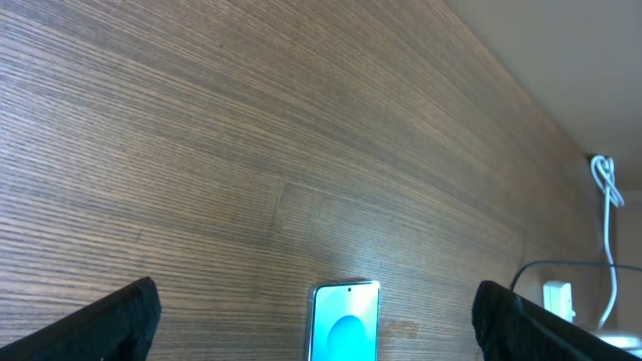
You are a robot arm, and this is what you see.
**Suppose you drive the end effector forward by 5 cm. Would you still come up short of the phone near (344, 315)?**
Yes

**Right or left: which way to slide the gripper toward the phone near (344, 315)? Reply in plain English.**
right

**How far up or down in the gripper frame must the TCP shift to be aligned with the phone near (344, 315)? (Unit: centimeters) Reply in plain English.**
You need 13.9 cm down.

